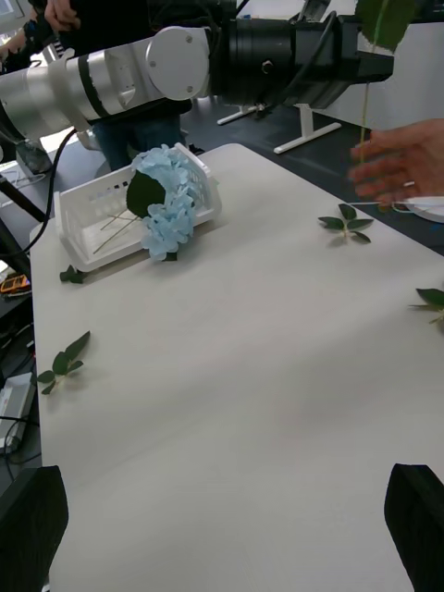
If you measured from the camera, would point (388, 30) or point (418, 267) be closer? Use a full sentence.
Measured from the camera, the closer of point (388, 30) and point (418, 267) is point (388, 30).
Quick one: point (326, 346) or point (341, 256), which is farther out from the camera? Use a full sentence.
Checking point (341, 256) against point (326, 346), the farther from the camera turns out to be point (341, 256).
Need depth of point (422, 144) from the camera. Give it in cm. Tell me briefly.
The estimated depth of point (422, 144) from the camera is 39.8cm.
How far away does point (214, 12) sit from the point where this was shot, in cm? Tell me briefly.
The picture puts point (214, 12) at a depth of 37.0cm.
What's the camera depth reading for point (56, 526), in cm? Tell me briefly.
The camera is separated from point (56, 526) by 10.1cm.
